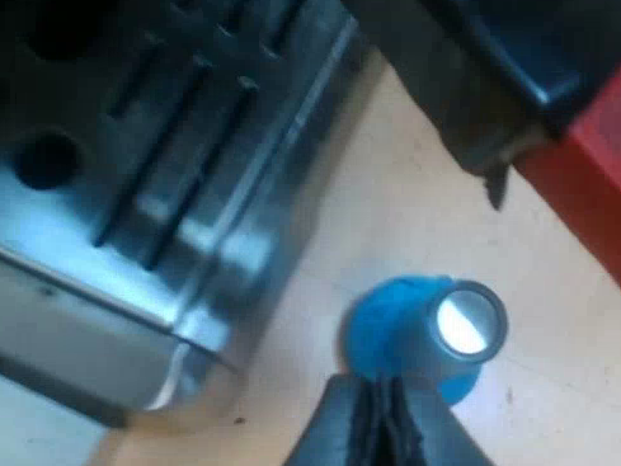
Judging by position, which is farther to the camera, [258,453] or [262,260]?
[258,453]

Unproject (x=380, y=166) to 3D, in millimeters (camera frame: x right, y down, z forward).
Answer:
(27, -26, 299)

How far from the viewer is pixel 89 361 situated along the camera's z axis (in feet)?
0.706

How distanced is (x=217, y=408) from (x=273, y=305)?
3.8cm

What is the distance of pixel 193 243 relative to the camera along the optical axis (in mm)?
225

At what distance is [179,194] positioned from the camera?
22.8cm

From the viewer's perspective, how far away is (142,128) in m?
0.232

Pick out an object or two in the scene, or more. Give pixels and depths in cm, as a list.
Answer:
- blue tamper [410, 330]: 23.4 cm

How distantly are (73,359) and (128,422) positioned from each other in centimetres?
2.4

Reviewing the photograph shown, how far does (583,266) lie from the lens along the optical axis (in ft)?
0.976

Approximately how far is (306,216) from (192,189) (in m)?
0.047

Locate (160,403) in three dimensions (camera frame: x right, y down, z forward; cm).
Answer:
(-4.1, 4.7, 21.6)

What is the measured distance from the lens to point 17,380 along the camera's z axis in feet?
0.708

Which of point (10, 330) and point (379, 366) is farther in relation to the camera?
point (379, 366)

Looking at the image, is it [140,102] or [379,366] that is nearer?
[140,102]

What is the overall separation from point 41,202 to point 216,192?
1.91 inches

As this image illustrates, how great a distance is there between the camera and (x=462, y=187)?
30.1cm

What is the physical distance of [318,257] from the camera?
285 mm
